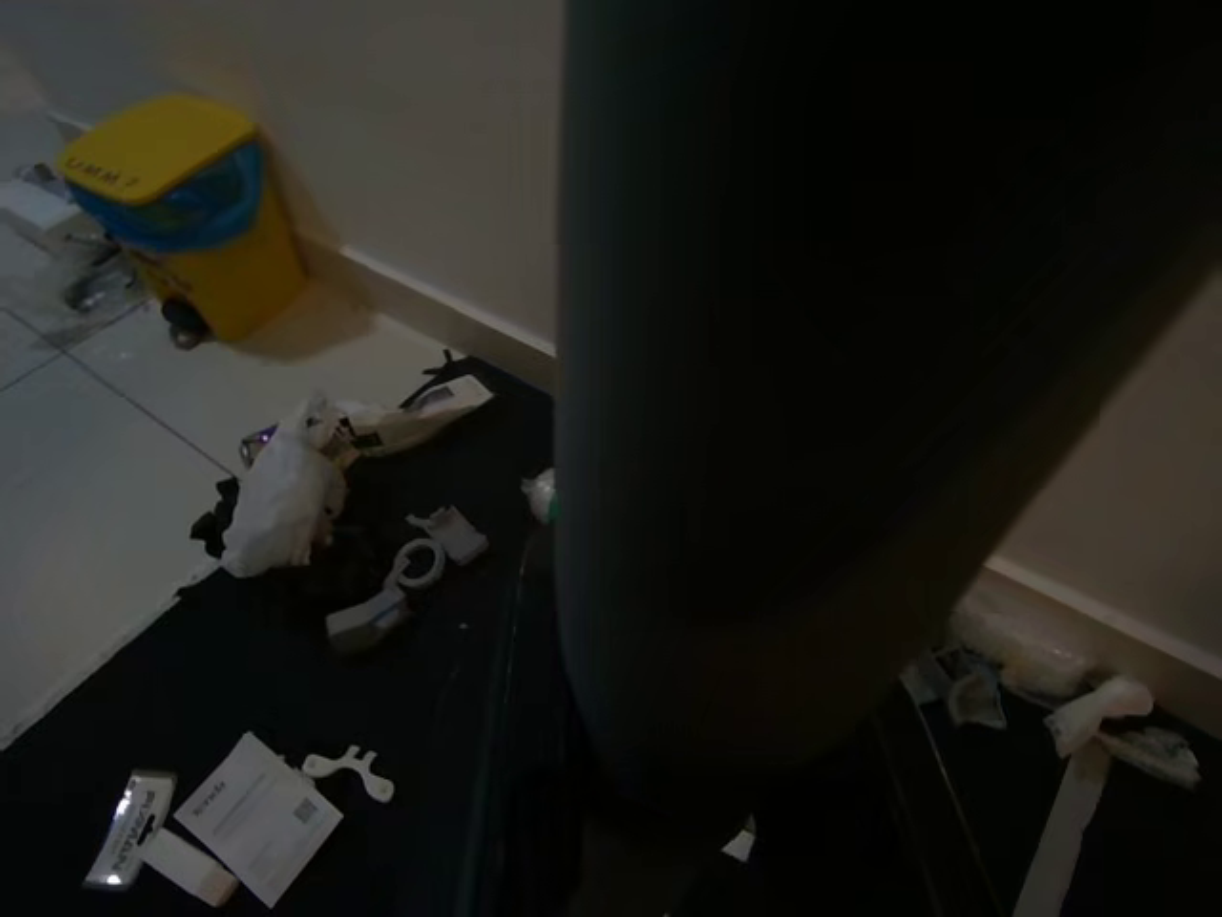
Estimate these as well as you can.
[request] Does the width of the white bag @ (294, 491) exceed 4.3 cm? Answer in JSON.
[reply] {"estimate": true}
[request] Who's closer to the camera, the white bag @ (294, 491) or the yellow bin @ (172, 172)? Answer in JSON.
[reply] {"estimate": "white bag"}
